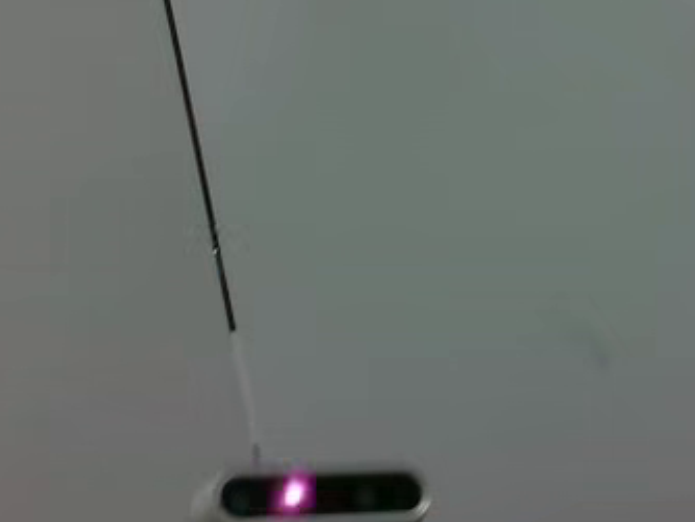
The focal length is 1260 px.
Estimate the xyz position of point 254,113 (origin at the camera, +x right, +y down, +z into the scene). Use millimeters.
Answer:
(-59, -95, 812)

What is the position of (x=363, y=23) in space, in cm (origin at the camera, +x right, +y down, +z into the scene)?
(1.0, -15.7, 82.7)

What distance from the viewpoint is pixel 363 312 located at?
0.796 metres

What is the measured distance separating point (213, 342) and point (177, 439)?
6.1 centimetres

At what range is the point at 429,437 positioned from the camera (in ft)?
2.580

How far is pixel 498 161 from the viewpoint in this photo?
2.682 ft

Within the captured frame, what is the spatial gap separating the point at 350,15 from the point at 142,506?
0.334 metres

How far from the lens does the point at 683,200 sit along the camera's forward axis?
0.820m

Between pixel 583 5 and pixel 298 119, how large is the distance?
21.1 centimetres

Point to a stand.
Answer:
(309, 496)

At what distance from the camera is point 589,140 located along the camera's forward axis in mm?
823

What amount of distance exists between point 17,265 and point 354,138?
0.719ft

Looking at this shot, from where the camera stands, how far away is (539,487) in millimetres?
784

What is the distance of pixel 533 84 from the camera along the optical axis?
0.828 m

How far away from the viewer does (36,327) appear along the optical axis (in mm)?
781
